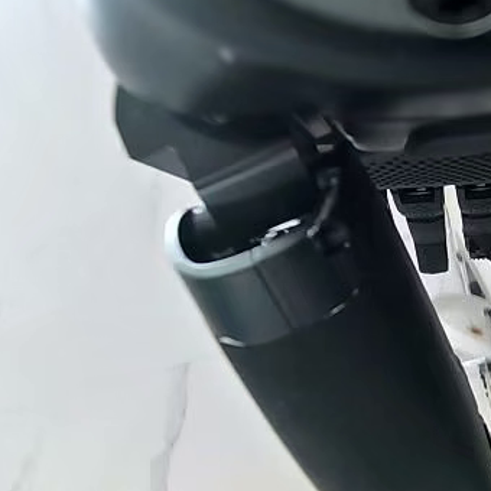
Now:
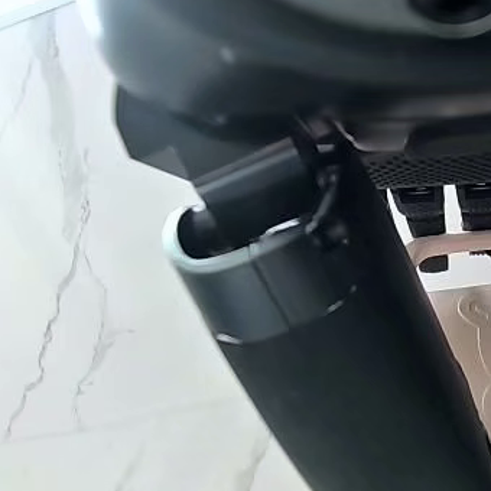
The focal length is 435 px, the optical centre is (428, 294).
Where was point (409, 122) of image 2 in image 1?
on the gripper
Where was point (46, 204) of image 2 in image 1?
out of view
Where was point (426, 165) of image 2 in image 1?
on the gripper
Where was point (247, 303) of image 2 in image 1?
on the gripper
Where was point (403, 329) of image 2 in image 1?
on the gripper
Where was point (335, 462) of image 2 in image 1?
on the gripper
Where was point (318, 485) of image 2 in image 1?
on the gripper
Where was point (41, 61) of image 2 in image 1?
out of view
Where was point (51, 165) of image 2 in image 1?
out of view
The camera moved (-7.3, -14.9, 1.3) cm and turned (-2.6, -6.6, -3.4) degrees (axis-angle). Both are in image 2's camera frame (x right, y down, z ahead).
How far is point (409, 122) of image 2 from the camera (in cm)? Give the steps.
Same point in image 1: it moves with the camera, so can't triangulate
Depth ≈ 6.2 cm
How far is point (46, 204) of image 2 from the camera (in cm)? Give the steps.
Same point in image 1: out of view, so can't triangulate
Depth ≈ 80.4 cm
